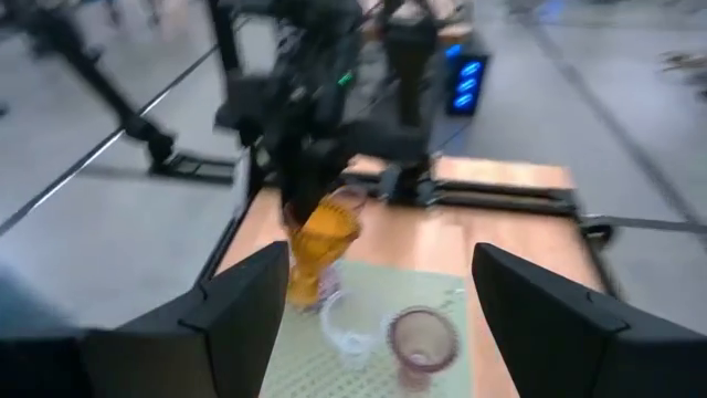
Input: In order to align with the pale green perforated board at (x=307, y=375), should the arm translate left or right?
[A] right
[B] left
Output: [B]
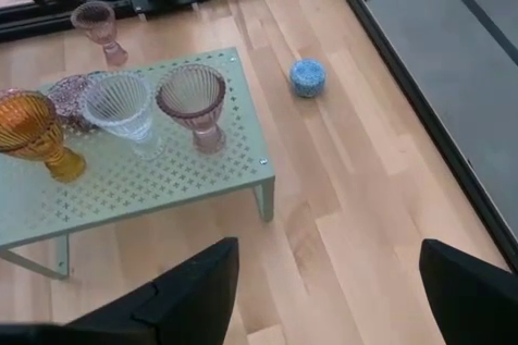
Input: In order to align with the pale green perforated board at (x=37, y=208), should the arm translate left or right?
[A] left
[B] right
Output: [A]
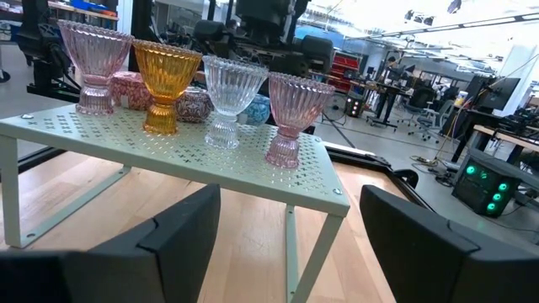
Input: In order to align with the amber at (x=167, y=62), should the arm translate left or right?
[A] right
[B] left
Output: [B]
